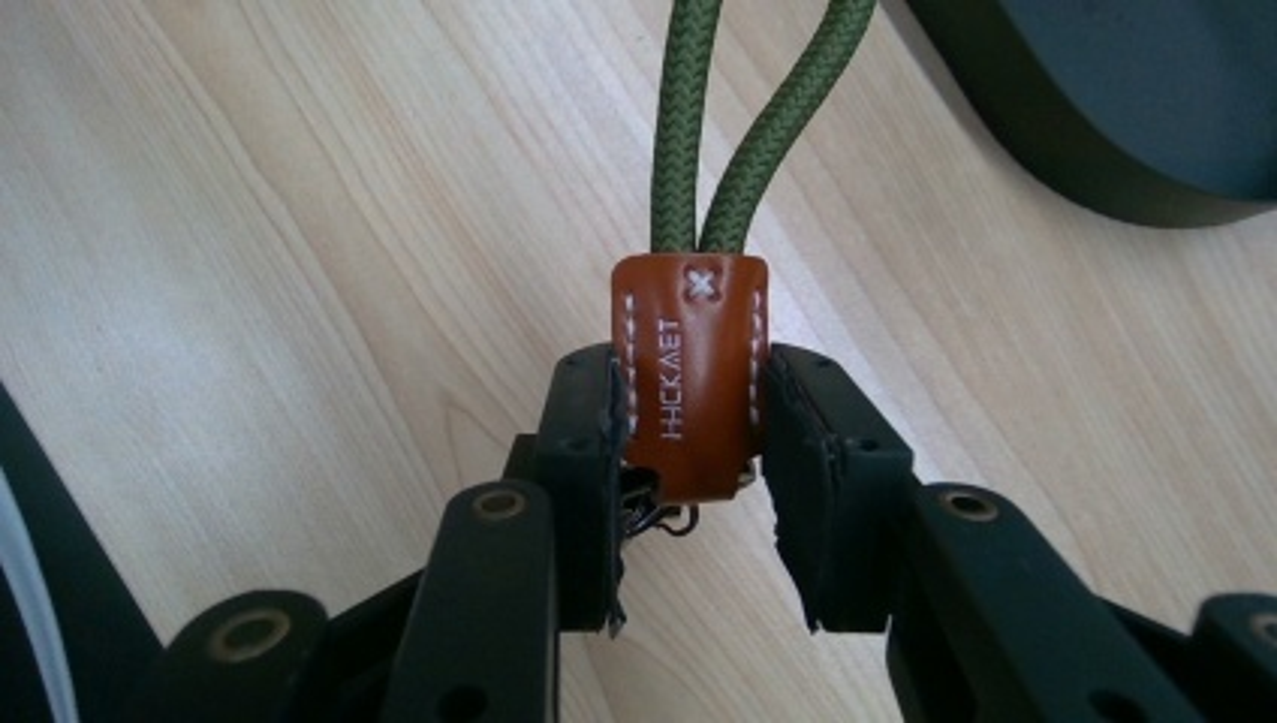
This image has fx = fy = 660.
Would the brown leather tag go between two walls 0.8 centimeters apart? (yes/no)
No
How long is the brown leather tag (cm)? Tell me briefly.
Around 3.6 centimeters, longest side.
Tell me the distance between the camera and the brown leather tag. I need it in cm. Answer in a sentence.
It's about 9.2 centimeters away.
